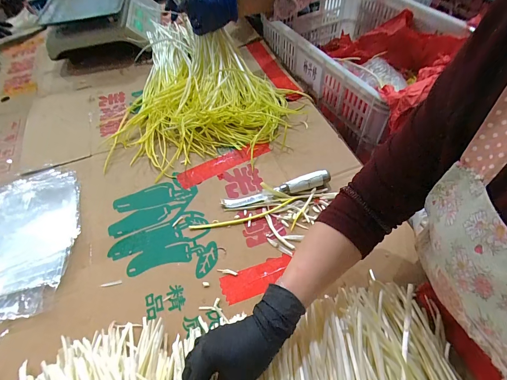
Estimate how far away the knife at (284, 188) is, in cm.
50.8
